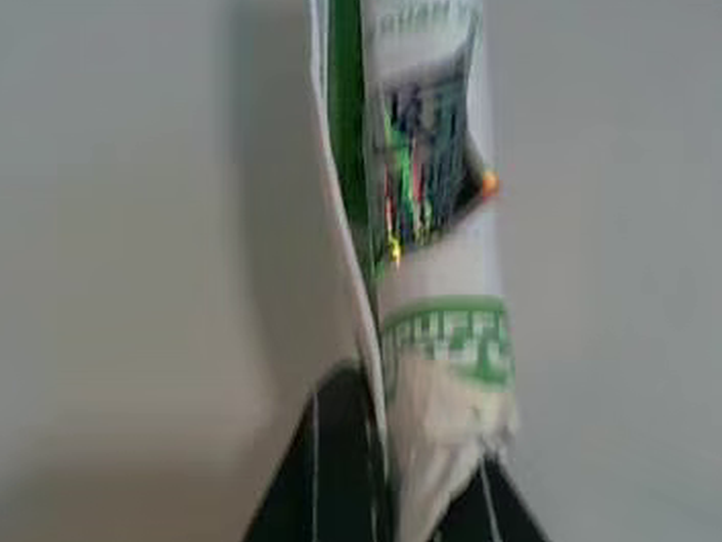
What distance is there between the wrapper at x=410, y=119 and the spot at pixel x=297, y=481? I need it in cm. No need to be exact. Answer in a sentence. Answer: The spot at pixel x=297, y=481 lies at a distance from the wrapper at x=410, y=119 of about 4 cm.
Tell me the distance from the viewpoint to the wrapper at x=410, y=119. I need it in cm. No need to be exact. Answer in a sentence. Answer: The wrapper at x=410, y=119 lies at roughly 10 cm from the camera.
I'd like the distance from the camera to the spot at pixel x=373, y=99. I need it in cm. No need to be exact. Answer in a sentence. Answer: From the lens, the spot at pixel x=373, y=99 is about 10 cm away.
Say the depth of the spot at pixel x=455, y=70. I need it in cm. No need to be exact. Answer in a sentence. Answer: From the viewpoint of this photo, the spot at pixel x=455, y=70 is 10 cm away.
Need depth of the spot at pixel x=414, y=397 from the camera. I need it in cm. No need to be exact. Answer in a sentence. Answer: From the viewpoint of this photo, the spot at pixel x=414, y=397 is 8 cm away.
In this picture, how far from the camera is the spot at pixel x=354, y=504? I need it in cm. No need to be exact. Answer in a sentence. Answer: The spot at pixel x=354, y=504 lies at roughly 7 cm from the camera.
